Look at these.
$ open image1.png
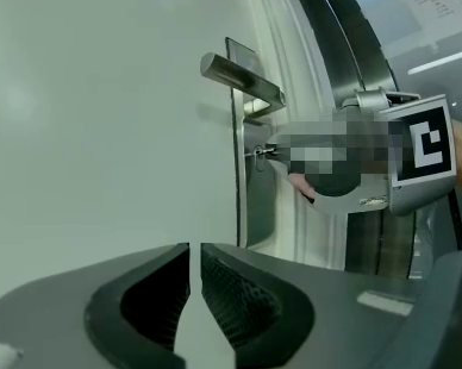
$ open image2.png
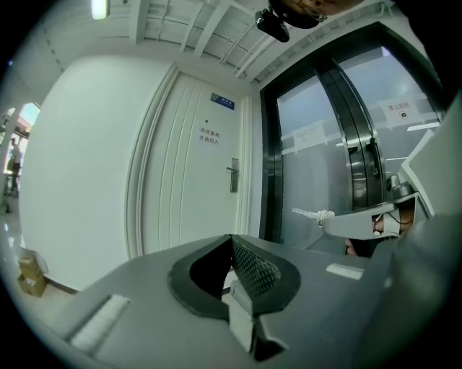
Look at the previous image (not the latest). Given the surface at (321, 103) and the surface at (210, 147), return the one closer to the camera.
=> the surface at (210, 147)
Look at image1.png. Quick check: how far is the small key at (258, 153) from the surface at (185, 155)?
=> 11.7 centimetres
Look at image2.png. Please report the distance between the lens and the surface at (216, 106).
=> 96.8 centimetres
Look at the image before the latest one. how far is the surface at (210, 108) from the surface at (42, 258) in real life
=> 23.3 centimetres
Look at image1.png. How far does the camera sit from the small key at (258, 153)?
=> 25.9 centimetres
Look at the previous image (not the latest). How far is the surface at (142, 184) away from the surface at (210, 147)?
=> 9.0 centimetres
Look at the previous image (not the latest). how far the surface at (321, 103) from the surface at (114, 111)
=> 35.9 centimetres
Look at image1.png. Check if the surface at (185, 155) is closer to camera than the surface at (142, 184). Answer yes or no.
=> no
